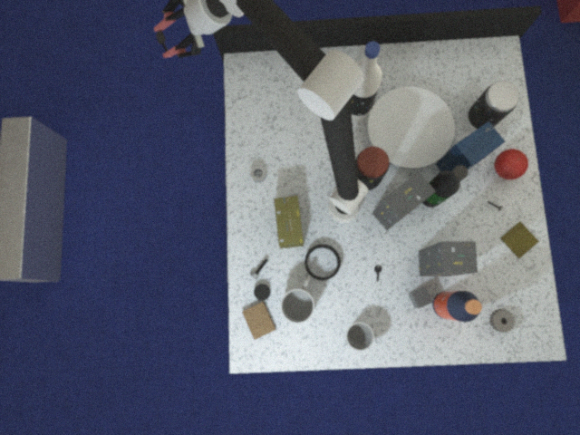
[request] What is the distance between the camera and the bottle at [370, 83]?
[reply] Depth: 100.7 cm.
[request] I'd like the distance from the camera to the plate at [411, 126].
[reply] 119.3 cm.
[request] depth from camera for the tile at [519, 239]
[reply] Its depth is about 112.8 cm.
